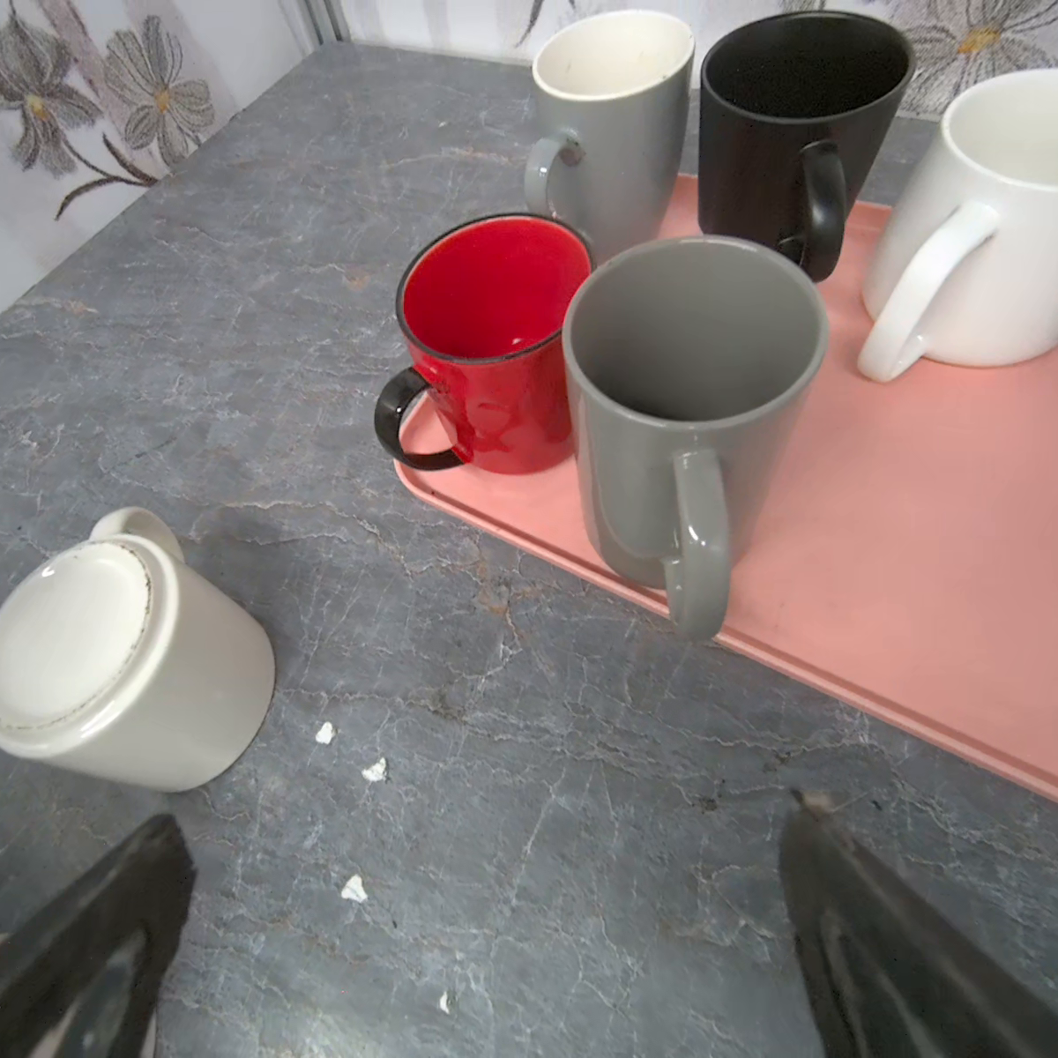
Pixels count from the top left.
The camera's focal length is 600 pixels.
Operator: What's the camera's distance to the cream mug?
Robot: 21.3 centimetres
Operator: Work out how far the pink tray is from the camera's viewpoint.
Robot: 23.3 centimetres
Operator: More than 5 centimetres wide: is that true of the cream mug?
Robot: yep
